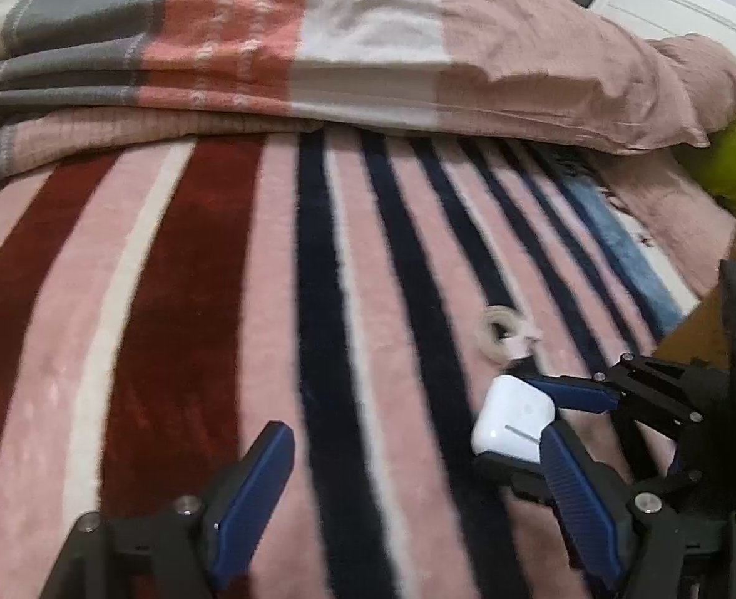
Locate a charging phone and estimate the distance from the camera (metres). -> not found
Locate the earbud case with one point. -> (514, 417)
Tell me which of pixel (513, 440) and pixel (690, 75) is more distant from the lens. -> pixel (690, 75)
So how far away from us is pixel (608, 94) in this picture in metres? Leave out the unit. -> 0.396
